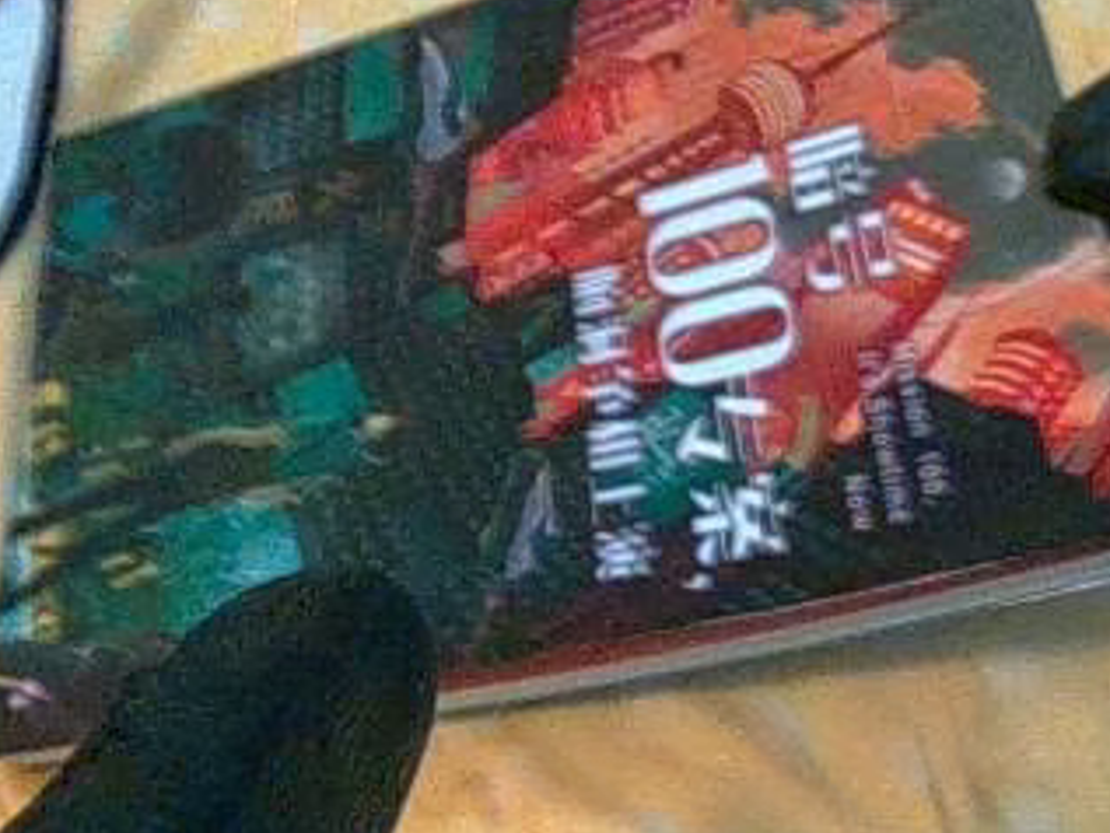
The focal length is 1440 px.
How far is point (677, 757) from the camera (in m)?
0.249
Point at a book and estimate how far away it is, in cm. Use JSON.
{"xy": [632, 302], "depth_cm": 25.6}
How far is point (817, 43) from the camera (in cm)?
26.6
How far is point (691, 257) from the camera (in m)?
0.257
